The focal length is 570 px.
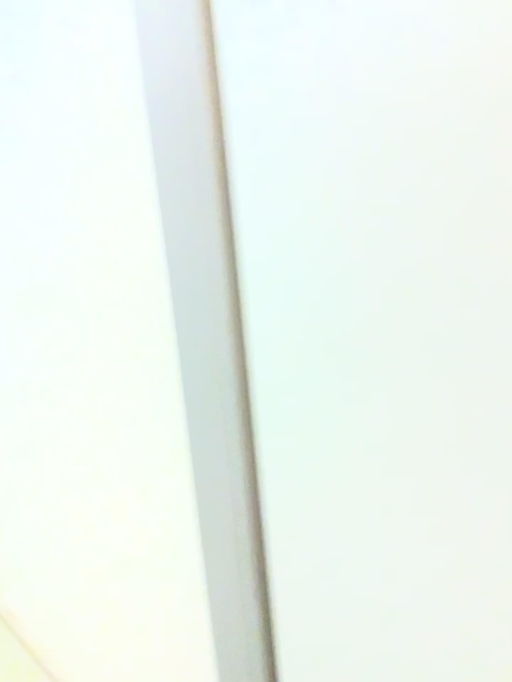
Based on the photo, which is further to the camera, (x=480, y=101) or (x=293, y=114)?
(x=293, y=114)

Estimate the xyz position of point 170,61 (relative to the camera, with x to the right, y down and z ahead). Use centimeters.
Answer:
(-10, -32, 66)

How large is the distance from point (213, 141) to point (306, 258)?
0.23 m

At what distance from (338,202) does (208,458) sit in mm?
458

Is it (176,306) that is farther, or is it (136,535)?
(136,535)

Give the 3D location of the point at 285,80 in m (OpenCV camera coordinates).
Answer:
(0.02, -0.20, 0.45)

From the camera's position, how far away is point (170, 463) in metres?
1.00

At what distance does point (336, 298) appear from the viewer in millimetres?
438

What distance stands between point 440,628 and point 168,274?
0.52 m

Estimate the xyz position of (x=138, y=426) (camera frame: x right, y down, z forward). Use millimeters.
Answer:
(-214, 171, 1045)

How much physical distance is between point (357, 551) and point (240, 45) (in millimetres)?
453

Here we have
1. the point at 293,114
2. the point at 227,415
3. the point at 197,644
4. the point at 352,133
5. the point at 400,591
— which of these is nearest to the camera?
the point at 352,133

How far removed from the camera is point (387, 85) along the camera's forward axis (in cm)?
34

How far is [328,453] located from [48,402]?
972 mm

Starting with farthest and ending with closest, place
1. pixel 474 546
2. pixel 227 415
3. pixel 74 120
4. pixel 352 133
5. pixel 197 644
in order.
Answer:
pixel 197 644, pixel 74 120, pixel 227 415, pixel 352 133, pixel 474 546

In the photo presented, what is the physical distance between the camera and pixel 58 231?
1086 mm

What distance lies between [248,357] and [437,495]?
1.03 feet

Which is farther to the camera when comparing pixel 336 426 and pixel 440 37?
pixel 336 426

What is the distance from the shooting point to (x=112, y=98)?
87 centimetres

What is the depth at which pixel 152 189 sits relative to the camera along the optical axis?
722 millimetres

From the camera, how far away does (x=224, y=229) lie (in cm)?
63

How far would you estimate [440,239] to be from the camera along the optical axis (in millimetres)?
304

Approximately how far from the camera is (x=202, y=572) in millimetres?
840
